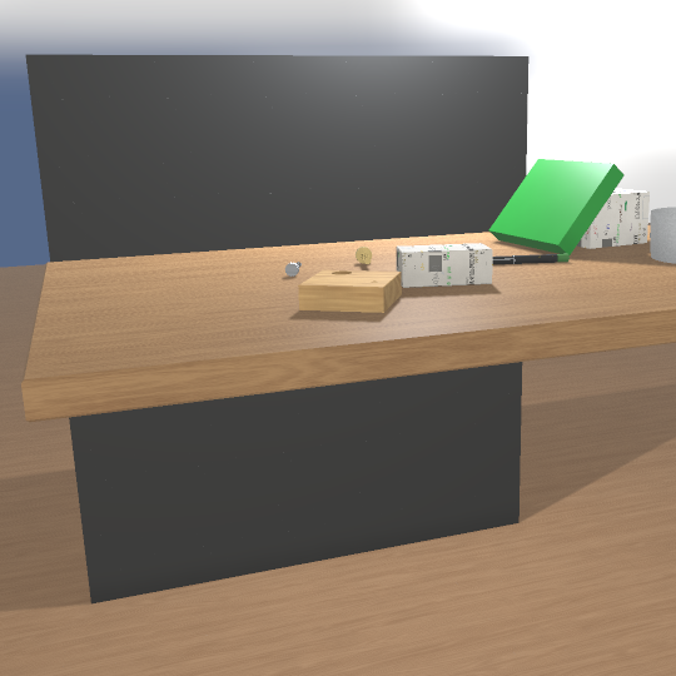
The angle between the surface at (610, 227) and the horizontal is 90 degrees.
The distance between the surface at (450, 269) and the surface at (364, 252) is 6.5 inches.
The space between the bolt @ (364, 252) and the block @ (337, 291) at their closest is 4.9 inches.
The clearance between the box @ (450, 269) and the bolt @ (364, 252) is 2.7 inches.
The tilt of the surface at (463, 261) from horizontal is 90 degrees.
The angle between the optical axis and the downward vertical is 75 degrees.
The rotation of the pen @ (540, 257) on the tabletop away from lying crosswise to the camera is 3 degrees.
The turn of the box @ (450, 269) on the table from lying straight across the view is 4 degrees.
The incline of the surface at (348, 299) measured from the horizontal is 90 degrees.
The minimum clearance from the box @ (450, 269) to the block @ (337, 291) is 1.2 inches.
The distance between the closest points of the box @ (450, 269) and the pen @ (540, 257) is 2.4 inches.
